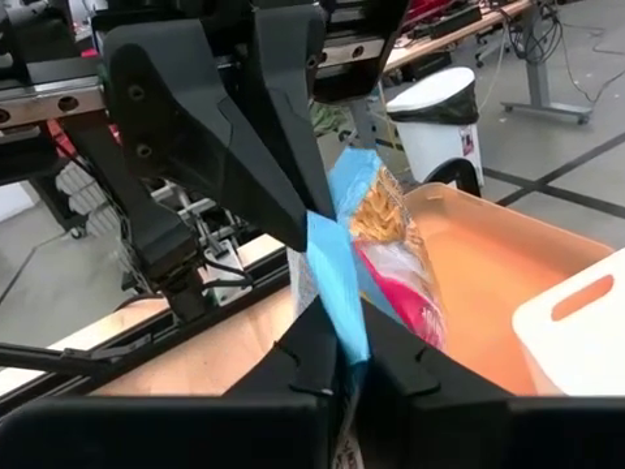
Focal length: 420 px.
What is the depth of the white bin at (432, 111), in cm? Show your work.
Physical size: about 37.2 cm
Edge pixels: (399, 131), (475, 125)
Size in pixels = sqrt((475 - 399)^2 + (131 - 125)^2) = 76 px
Depth = focal length * physical size / size in pixels = 420 * 37.2 / 76 = 205.6 cm
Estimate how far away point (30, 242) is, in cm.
422.7
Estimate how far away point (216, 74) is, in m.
0.131
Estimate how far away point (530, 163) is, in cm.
230.7
